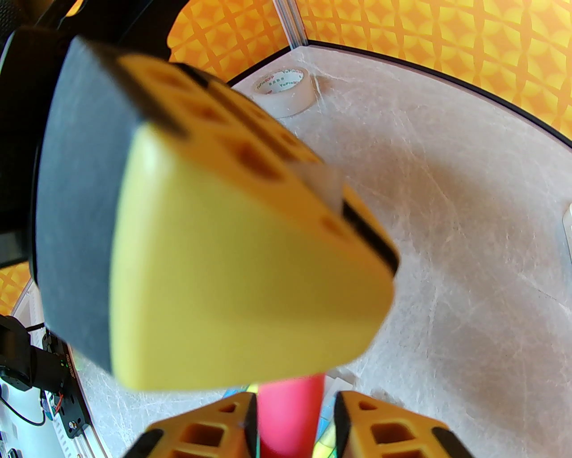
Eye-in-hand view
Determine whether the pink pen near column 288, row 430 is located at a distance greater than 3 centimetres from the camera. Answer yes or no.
Yes
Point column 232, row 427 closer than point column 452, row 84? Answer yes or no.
Yes
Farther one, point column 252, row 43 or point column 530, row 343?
point column 252, row 43
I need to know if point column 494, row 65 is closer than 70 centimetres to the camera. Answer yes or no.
Yes
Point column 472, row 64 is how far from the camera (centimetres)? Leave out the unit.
33.2
